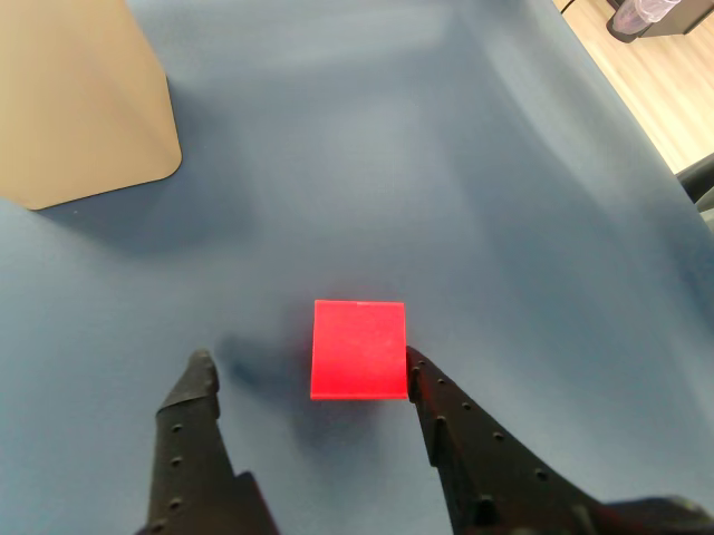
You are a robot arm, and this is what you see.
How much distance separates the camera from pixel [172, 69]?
~20 cm
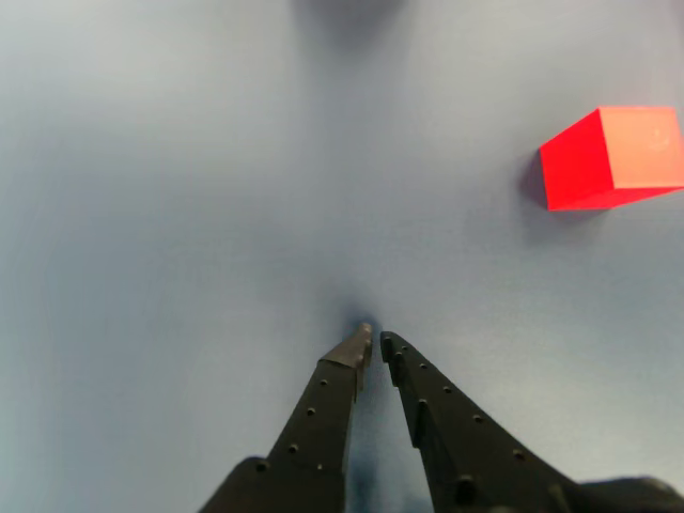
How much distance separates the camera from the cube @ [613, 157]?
~12 cm
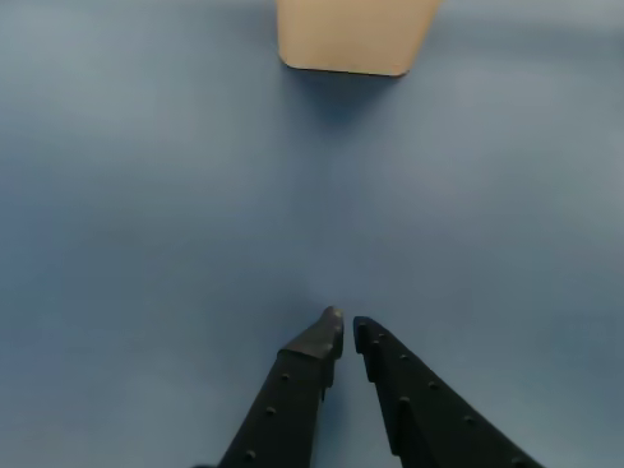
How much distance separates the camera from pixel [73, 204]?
~17 cm
